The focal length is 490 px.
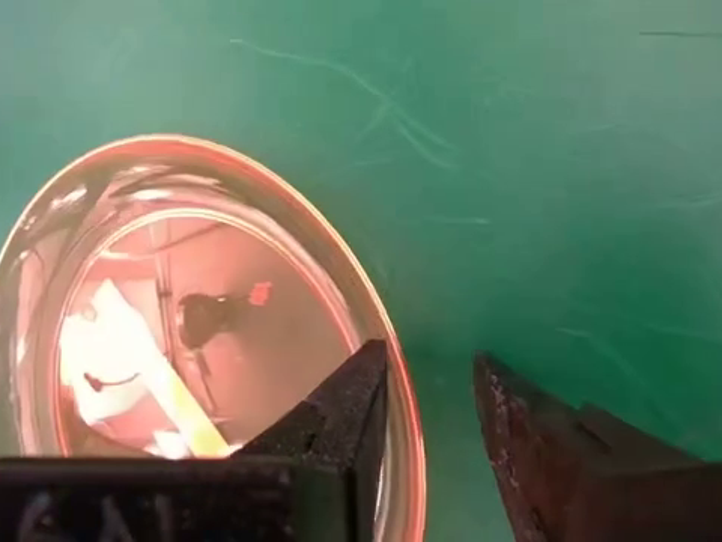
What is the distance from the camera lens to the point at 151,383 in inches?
5.40

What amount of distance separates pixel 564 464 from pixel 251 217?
3.38 inches

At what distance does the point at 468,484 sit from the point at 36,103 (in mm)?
157

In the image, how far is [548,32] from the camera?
0.08m

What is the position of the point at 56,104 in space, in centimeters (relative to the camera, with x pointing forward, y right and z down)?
(14.2, -8.8, -4.8)

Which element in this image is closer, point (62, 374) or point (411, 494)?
point (411, 494)

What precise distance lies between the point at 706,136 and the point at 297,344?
0.293ft

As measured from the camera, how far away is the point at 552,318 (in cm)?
8.7

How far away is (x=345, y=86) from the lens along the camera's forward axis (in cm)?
10.1

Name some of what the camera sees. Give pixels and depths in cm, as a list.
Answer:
- amber plate (179,362): 13.2 cm

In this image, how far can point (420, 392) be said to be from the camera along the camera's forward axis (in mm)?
101

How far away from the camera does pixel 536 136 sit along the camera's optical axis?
8.5cm

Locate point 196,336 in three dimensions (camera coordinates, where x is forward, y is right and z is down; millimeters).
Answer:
(129, -43, 17)

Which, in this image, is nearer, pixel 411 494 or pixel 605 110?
pixel 605 110

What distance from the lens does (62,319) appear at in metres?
0.15

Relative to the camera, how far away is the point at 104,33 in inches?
5.13

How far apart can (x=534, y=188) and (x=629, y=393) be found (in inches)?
1.55

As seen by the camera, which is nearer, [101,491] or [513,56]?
[101,491]
